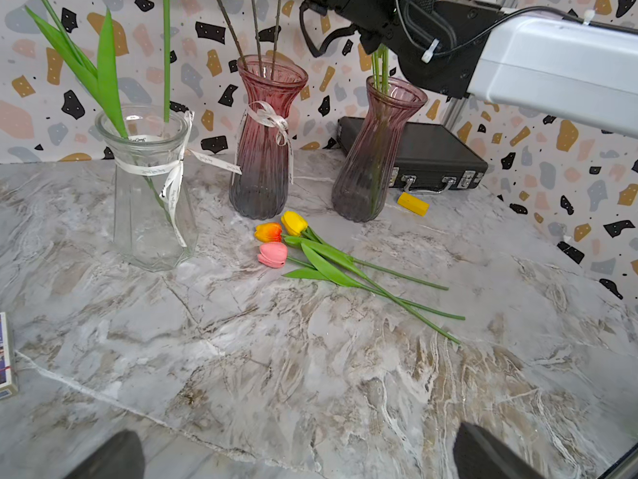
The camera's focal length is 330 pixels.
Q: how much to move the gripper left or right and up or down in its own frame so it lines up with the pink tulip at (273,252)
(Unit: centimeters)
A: left: 3.6 cm and down: 11.6 cm
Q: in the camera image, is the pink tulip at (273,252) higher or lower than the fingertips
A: higher
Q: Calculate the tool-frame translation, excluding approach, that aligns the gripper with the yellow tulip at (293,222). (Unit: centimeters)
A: left: 0.8 cm and down: 9.1 cm
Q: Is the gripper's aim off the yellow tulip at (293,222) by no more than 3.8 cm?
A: nope
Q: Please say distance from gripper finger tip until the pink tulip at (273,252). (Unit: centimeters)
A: 38.2 cm
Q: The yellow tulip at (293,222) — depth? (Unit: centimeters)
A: 50.3 cm
